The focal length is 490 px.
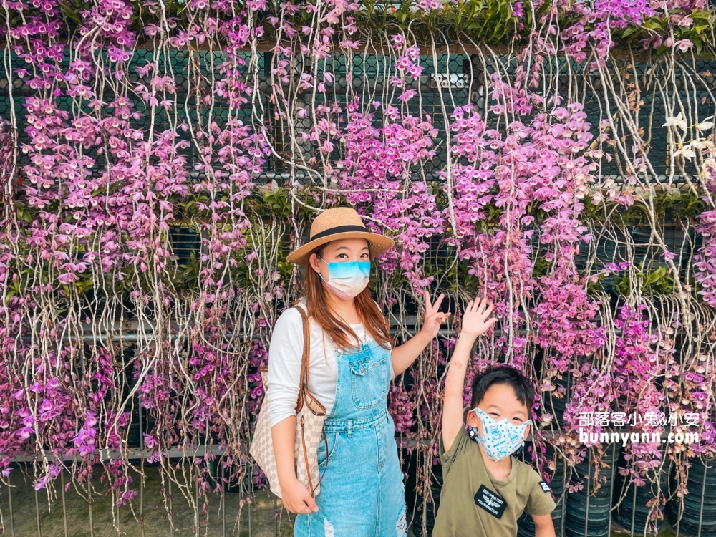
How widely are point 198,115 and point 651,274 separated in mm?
2375

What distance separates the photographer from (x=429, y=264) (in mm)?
2514

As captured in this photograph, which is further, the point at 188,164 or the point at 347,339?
the point at 188,164

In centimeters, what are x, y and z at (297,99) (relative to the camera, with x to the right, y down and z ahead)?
(-31, -86, 251)

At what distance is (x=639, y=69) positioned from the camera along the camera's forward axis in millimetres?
2699

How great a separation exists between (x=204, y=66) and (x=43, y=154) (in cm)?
91

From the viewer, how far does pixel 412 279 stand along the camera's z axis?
237 centimetres

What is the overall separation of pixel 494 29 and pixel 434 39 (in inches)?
11.3

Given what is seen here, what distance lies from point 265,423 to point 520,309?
1415mm

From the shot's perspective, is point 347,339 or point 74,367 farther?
point 74,367

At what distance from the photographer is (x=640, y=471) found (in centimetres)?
264

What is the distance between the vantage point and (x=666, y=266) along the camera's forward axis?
2533 mm

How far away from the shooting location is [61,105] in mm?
2912

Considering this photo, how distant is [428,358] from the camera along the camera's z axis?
2.51m

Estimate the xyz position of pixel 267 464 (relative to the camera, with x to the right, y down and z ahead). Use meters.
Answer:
(-0.33, 0.71, 1.80)

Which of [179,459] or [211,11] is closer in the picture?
[211,11]

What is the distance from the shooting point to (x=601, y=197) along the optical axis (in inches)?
95.0

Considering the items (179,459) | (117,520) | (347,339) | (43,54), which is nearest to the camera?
(347,339)

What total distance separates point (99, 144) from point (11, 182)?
0.44 m

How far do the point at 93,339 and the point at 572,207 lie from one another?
2.43 meters

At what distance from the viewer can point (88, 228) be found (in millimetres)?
2295

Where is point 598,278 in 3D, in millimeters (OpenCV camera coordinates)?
(1207, 49, 2482)

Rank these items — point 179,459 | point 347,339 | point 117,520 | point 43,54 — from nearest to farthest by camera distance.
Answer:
point 347,339, point 43,54, point 117,520, point 179,459
